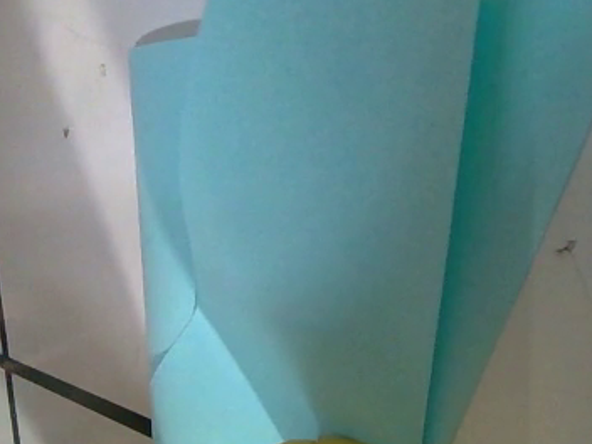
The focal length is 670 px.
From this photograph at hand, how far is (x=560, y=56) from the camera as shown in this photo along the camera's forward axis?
0.212 feet

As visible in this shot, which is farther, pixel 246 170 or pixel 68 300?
pixel 68 300

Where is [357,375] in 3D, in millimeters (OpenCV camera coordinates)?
(8, 20, 86)

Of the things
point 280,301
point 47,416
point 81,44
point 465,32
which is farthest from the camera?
point 47,416

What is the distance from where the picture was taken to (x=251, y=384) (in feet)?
0.331

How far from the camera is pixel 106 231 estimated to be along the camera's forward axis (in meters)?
0.127

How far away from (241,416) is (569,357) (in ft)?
0.178

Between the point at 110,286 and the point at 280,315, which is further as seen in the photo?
the point at 110,286

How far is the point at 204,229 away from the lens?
3.97 inches

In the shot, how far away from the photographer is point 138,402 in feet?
0.421

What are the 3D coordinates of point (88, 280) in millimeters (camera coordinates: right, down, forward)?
(-42, 12, 135)

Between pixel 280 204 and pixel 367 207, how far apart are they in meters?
0.014

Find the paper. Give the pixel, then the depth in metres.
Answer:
(337,207), 0.082 metres

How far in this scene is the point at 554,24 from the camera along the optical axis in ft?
0.212

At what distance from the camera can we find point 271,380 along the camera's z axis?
0.097 metres

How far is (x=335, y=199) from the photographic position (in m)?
0.082
